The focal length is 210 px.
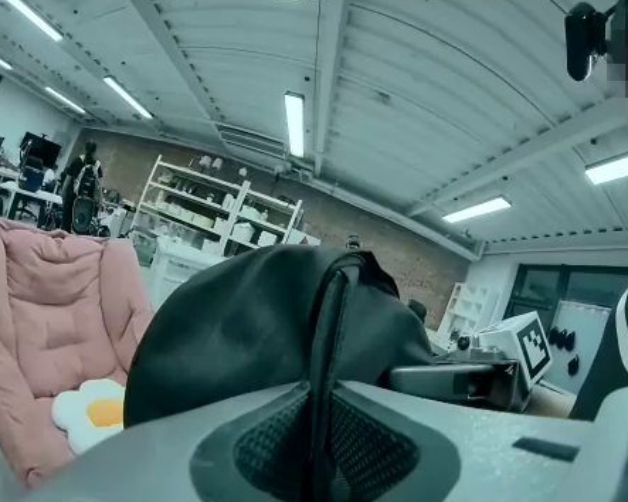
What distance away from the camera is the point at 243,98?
9.139 ft

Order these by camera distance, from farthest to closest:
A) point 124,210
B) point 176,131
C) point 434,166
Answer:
point 176,131, point 124,210, point 434,166

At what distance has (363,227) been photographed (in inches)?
166.42

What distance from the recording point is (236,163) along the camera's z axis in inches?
154.71

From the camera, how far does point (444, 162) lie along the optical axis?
8.243ft

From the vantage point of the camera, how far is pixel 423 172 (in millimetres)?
2947

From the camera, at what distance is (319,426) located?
0.087 meters

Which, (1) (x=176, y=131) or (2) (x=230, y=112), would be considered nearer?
(2) (x=230, y=112)

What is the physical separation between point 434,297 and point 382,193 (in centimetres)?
245.7

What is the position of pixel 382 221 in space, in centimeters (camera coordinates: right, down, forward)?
(137.9, -60.8, 426.8)

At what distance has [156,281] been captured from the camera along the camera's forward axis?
137.4cm

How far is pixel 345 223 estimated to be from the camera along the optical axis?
4.206 meters

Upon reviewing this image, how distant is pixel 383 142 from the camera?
2731 millimetres

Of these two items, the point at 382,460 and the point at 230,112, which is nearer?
the point at 382,460

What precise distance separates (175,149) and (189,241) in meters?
2.310

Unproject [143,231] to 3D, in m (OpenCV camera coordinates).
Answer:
(-3.188, -0.438, 3.434)

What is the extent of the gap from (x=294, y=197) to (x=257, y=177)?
2.755 ft

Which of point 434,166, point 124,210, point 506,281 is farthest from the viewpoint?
point 124,210

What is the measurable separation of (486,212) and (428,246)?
1.929 metres

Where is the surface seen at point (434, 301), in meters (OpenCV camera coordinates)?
(2.613, 1.041, 4.179)

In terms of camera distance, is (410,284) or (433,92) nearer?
(433,92)

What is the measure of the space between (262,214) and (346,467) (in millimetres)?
3870

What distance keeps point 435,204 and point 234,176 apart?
11.813ft
